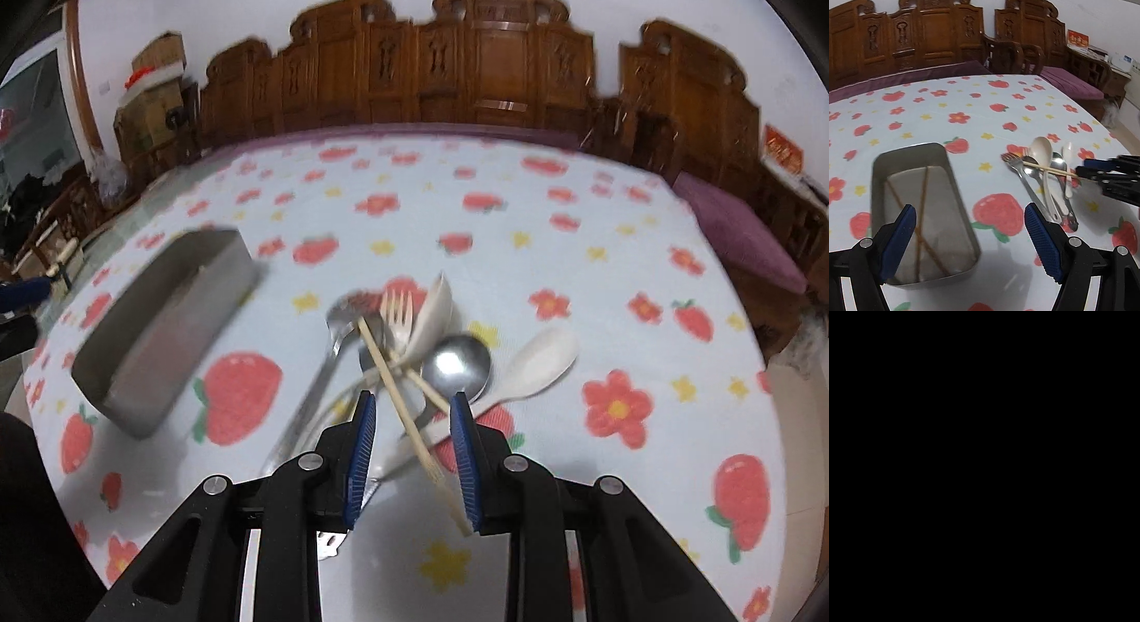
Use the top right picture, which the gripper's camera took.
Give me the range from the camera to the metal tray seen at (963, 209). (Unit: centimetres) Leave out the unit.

25.5

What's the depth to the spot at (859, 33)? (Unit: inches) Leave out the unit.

32.2

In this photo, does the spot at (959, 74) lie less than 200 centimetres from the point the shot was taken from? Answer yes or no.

yes

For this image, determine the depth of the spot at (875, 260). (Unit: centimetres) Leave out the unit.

5.9

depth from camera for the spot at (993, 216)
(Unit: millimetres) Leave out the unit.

261

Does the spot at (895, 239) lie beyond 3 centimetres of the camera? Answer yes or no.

yes

